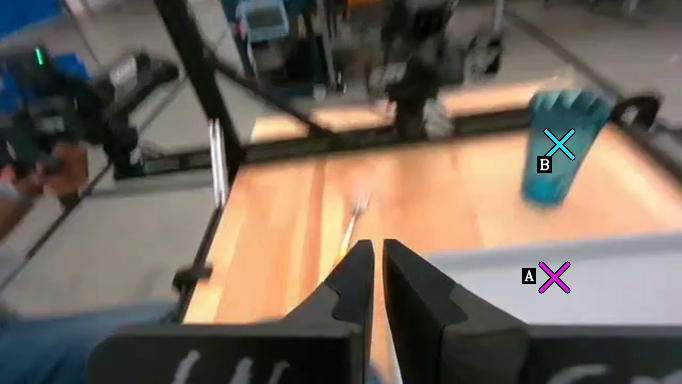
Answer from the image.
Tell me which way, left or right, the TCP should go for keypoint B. right
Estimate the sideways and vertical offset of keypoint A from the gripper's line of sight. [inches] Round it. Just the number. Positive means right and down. [10, 7]
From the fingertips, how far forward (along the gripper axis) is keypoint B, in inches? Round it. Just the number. 14
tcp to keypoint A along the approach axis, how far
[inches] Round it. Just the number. 10
